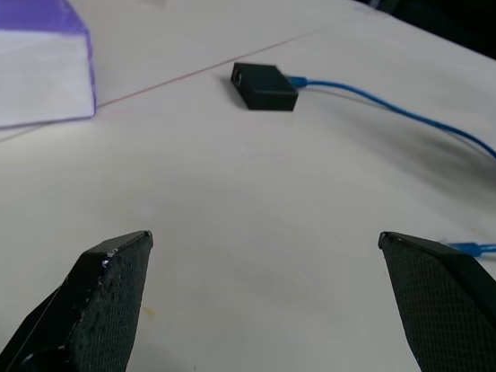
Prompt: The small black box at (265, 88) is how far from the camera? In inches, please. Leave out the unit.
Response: 11.9

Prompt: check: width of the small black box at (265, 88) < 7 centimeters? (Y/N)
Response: Y

